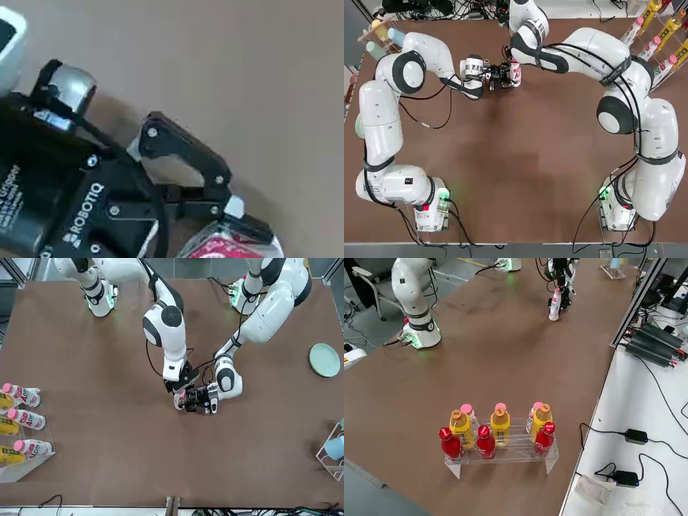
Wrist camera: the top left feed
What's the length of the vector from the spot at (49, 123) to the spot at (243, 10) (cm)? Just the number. 19.7
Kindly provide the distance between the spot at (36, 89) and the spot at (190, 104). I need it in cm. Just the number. 12.8
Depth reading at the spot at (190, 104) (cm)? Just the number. 38.6
